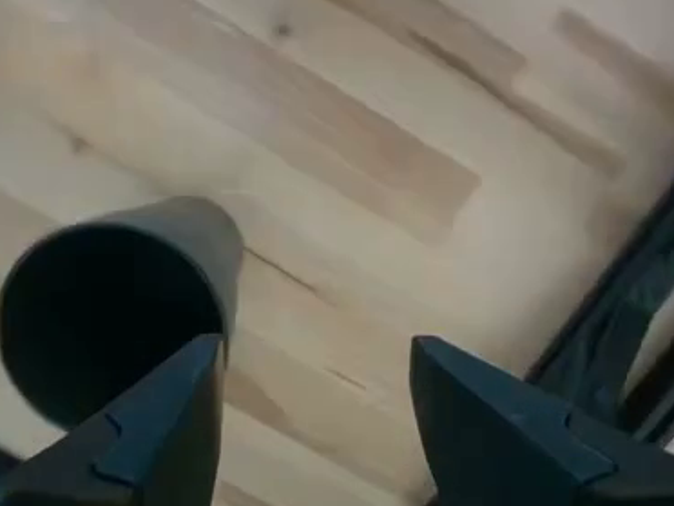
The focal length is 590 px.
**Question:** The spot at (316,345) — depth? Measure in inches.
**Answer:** 12.8

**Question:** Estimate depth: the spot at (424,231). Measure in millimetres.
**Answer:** 314

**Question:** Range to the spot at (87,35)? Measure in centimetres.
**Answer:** 28.2

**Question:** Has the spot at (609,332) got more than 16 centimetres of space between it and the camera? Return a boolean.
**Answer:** true

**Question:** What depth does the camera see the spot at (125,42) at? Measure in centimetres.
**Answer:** 28.4

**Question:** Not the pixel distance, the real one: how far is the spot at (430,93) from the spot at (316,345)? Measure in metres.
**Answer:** 0.144

